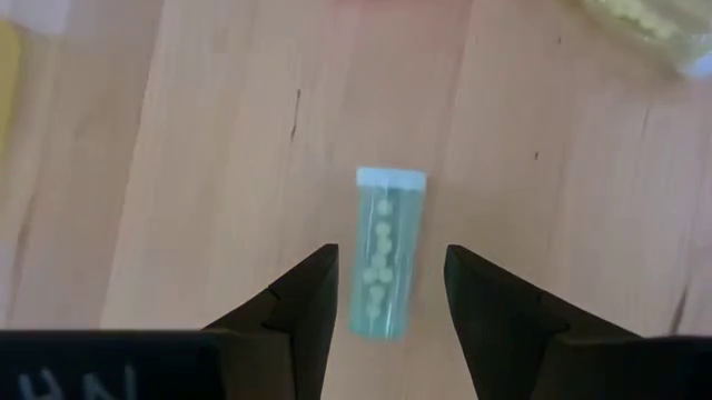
<question>Can I get the width of the teal bottle seen at (384, 253)?</question>
<answer>2.5 cm</answer>
<question>Guess the length of the teal bottle seen at (384, 253).</question>
<answer>7.1 cm</answer>
<question>Find the distance between the table seen at (200, 167) and the camera.</question>
<answer>16.6 cm</answer>
